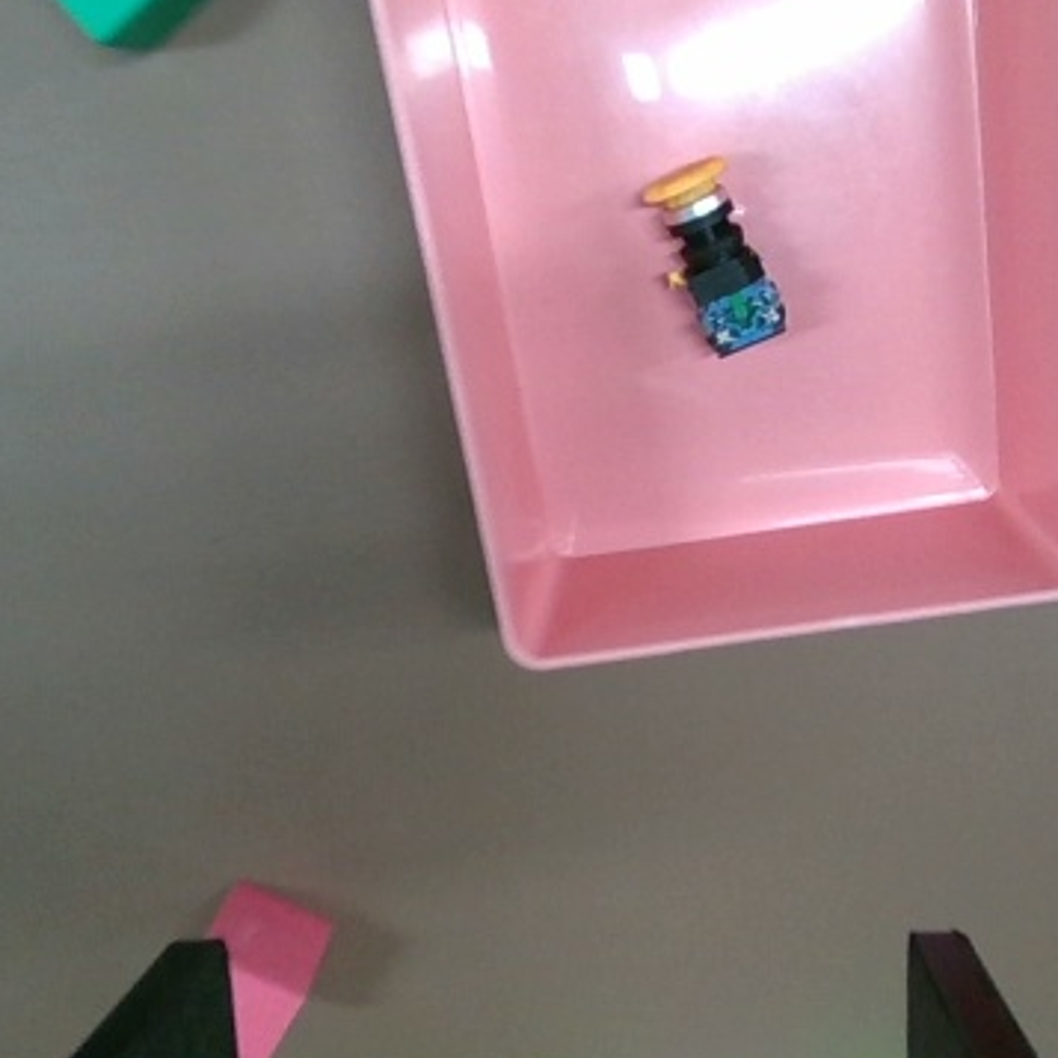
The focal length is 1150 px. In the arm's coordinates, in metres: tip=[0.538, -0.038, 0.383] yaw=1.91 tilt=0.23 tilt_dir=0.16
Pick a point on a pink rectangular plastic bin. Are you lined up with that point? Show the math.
Pink rectangular plastic bin: pixel (828, 4)
Where the gripper would land: (649, 379)
Gap right in the picture ≈ 0.076 m
Gap up in the picture ≈ 0.160 m
Picture right, in the arm's axes = (cos(yaw), sin(yaw)) = (cos(1.91), sin(1.91)) = (-0.333, 0.943)
Picture up, in the arm's axes = (-sin(yaw), cos(yaw)) = (-0.943, -0.333)
Move = gap right × picture right + gap up × picture up = 0.076 × (-0.333, 0.943) + 0.160 × (-0.943, -0.333) = (-0.176, 0.018) m
Target = tip + move = (0.538, -0.038) + (-0.176, 0.018) = (0.362, -0.020) m
Length of the move = √((-0.176)² + 0.018²) = 0.177 m
Lined up (within 0.02 m)? 0.177 ≥ 0.02, so no
